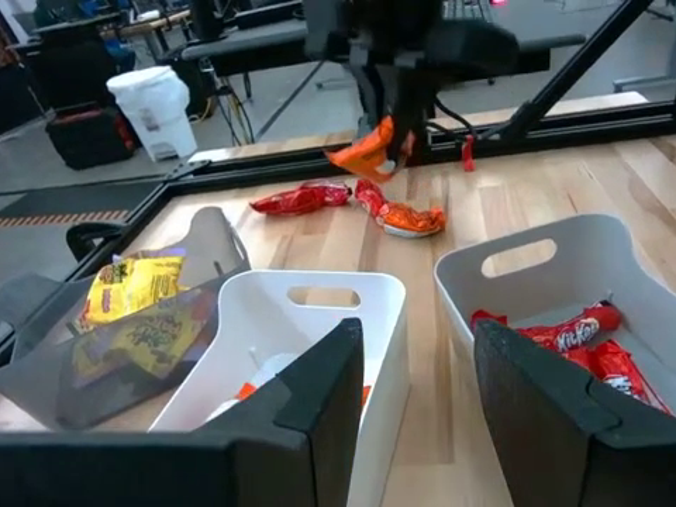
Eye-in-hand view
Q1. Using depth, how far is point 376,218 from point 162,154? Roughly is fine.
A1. Around 3.49 m.

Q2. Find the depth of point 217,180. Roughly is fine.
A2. Its depth is about 0.69 m.

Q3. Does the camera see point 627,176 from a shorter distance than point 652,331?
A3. nope

